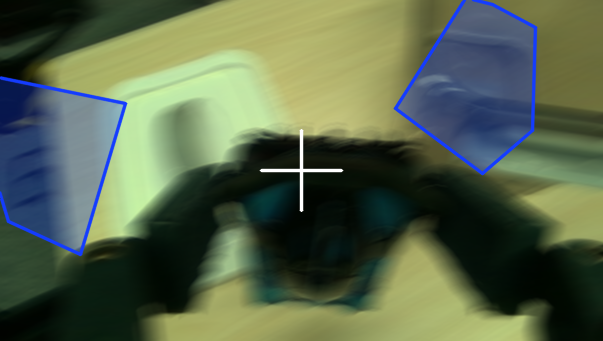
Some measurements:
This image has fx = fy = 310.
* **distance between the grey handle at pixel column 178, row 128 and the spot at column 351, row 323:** 21.2 centimetres
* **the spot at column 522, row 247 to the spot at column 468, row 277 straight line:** 1.7 centimetres
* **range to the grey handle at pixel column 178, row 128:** 26.5 centimetres
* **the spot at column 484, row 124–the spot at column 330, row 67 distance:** 21.4 centimetres
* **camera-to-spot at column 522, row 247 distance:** 6.5 centimetres
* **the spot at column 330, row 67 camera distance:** 34.8 centimetres
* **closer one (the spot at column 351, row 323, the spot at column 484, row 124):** the spot at column 484, row 124
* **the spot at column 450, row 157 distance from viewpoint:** 22.1 centimetres
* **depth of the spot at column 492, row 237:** 6.9 centimetres
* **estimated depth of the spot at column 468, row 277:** 7.8 centimetres
